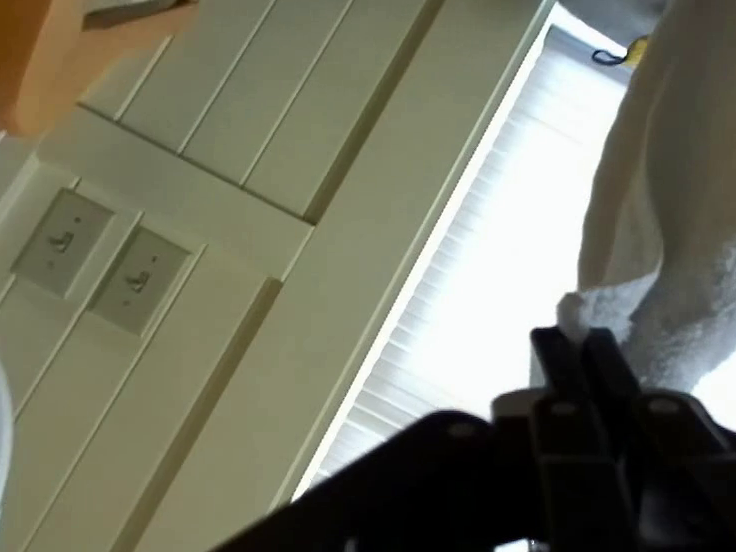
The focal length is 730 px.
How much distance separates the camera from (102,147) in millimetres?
937

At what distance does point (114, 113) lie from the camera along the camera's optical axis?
94.4 centimetres

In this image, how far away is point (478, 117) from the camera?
3.170ft

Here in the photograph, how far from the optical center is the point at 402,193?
0.94 m

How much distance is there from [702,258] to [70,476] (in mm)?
863

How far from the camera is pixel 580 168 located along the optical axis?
0.99m

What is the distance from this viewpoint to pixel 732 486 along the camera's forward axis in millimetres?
93

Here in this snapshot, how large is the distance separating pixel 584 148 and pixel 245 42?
1.552ft

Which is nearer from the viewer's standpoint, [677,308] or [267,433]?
[677,308]

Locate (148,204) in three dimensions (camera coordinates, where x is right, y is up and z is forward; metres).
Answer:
(-0.264, 0.087, 0.926)

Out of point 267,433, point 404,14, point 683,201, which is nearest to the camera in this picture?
point 683,201

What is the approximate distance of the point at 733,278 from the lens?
14.7 cm

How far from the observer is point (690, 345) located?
15.4 cm

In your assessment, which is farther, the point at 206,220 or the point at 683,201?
the point at 206,220

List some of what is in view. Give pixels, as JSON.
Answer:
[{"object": "wooden hanger", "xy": [38, 51]}]

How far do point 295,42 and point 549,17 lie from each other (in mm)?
343

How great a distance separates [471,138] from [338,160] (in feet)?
0.58

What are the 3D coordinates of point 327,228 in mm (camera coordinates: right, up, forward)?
(-49, 59, 925)
